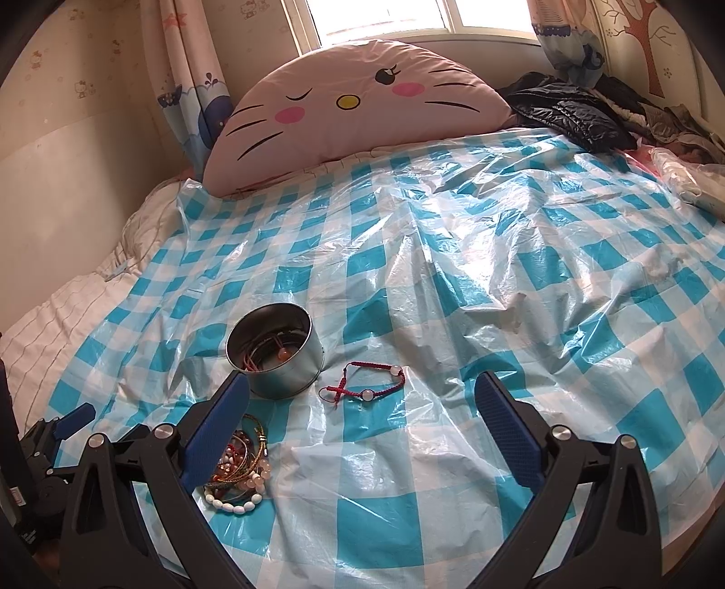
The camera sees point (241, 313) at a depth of 36.5 centimetres.
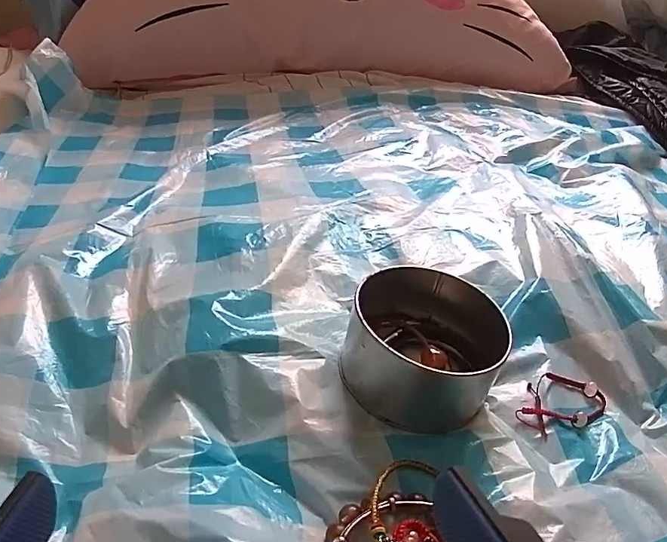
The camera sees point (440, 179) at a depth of 52.4 centimetres.
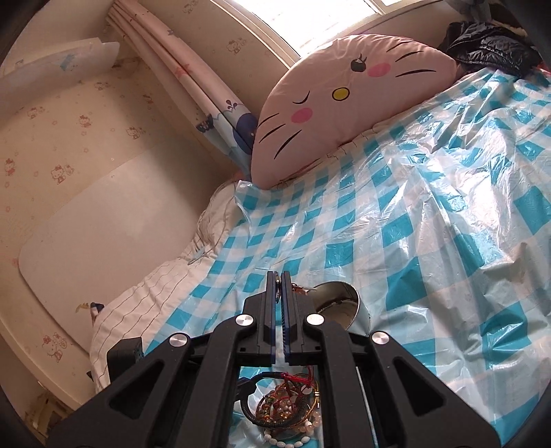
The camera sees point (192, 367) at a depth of 6.1 centimetres.
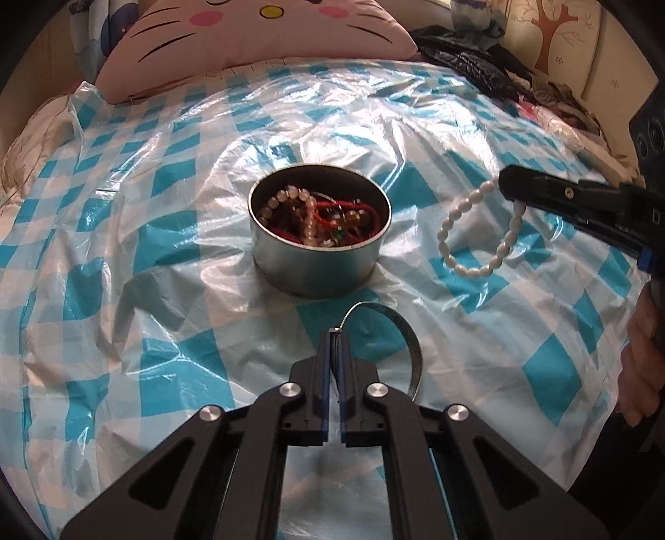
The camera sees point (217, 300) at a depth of 15.2 centimetres.
